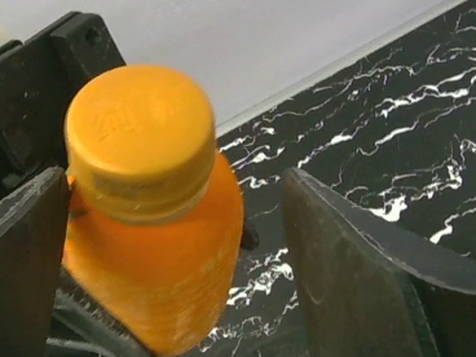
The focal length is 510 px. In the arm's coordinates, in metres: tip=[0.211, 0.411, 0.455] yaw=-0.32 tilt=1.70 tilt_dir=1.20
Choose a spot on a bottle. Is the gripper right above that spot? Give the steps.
Bottle: at (154, 227)
Where the gripper would land: (169, 178)
Error right in the picture ~ -0.006 m
Error up in the picture ~ -0.015 m
Picture right, in the arm's axes = (cos(yaw), sin(yaw)) = (cos(-0.32), sin(-0.32)) = (0.949, -0.315)
Picture up, in the arm's axes = (-sin(yaw), cos(yaw)) = (0.315, 0.949)
Move = error right * picture right + error up * picture up = -0.006 * (0.949, -0.315) + (-0.015) * (0.315, 0.949) = (-0.010, -0.012) m
Goal = tip + move = (0.211, 0.411) + (-0.010, -0.012) = (0.201, 0.399) m
Distance to move = sqrt((-0.010)**2 + (-0.012)**2) = 0.016 m
Lined up (within 0.02 m)? 0.016 < 0.02, so yes
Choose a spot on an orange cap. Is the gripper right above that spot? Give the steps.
Orange cap: at (140, 139)
Where the gripper would land: (169, 178)
Error right in the picture ~ 0.002 m
Error up in the picture ~ -0.009 m (measured parallel to the ground, though from here the point appears above the landing spot)
Picture right, in the arm's axes = (cos(yaw), sin(yaw)) = (cos(-0.32), sin(-0.32)) = (0.949, -0.315)
Picture up, in the arm's axes = (-sin(yaw), cos(yaw)) = (0.315, 0.949)
Move = error right * picture right + error up * picture up = 0.002 * (0.949, -0.315) + (-0.009) * (0.315, 0.949) = (-0.001, -0.009) m
Goal = tip + move = (0.211, 0.411) + (-0.001, -0.009) = (0.210, 0.402) m
Distance to move = sqrt((-0.001)**2 + (-0.009)**2) = 0.009 m
Lined up (within 0.02 m)? 0.009 < 0.02, so yes
